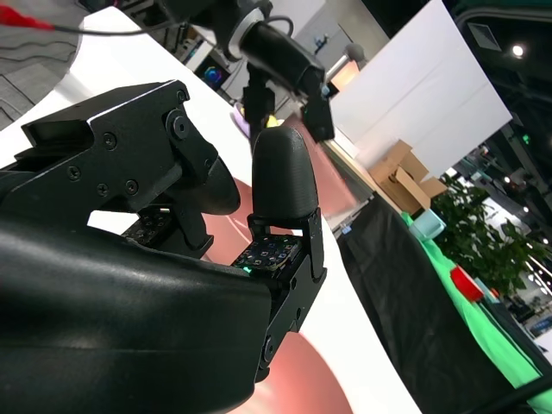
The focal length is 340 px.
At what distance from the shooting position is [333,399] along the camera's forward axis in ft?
0.860

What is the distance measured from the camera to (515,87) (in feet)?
12.112

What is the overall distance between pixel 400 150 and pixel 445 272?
1.273 meters

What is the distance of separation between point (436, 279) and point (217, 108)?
70.8cm

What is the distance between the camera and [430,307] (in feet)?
2.812

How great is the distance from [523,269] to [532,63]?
6.485 ft

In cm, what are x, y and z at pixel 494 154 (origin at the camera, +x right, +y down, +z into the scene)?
(269.2, -67.6, 419.6)

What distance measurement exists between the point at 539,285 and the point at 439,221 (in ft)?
16.356

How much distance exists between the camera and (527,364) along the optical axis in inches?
30.41

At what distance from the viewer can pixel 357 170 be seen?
181.4 cm

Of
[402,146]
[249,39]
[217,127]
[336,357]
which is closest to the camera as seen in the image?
[249,39]

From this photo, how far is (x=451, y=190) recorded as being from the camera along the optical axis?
350.8 cm

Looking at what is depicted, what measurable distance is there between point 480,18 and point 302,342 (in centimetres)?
398.4

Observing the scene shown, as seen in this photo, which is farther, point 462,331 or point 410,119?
point 410,119

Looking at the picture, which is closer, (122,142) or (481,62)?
(122,142)

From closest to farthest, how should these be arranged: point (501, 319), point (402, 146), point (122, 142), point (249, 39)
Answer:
point (122, 142) < point (249, 39) < point (501, 319) < point (402, 146)

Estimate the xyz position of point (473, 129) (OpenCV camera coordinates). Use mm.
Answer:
(1253, -509, 2163)

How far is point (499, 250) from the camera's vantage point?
3187 mm

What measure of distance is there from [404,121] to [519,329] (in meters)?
1.323

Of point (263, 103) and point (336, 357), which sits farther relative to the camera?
point (336, 357)

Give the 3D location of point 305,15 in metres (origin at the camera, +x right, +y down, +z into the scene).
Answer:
(0.222, -1.571, 2.747)

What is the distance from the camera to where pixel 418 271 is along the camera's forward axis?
0.926m

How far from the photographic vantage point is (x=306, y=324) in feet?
1.331
